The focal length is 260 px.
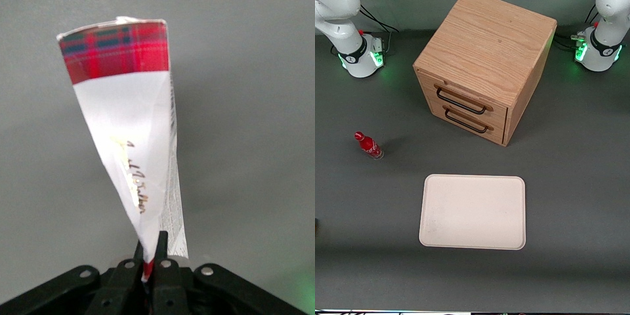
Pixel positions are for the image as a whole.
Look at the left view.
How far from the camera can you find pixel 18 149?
348 mm

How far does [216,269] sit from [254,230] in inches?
14.84

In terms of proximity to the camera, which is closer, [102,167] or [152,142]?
[152,142]

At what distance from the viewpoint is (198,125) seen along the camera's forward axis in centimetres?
36.1

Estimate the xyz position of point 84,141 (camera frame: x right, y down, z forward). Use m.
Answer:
(-0.099, -0.022, 0.352)

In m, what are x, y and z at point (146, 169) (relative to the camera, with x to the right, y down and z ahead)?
(-0.005, 0.006, 0.119)

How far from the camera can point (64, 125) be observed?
1.120ft

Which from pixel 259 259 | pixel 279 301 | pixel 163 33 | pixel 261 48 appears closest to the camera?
pixel 279 301

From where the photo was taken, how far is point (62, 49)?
110mm

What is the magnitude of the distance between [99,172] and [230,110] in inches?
8.18

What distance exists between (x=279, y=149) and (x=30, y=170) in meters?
0.369

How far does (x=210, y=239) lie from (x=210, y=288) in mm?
364

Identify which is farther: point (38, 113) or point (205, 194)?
point (205, 194)

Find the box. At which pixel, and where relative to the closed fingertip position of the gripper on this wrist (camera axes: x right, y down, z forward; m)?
(133, 131), offset (-0.007, -0.066, -0.047)

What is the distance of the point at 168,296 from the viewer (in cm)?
8.7

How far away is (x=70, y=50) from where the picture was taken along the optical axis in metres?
0.110

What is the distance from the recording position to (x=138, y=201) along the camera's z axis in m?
0.120

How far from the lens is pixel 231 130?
0.369m
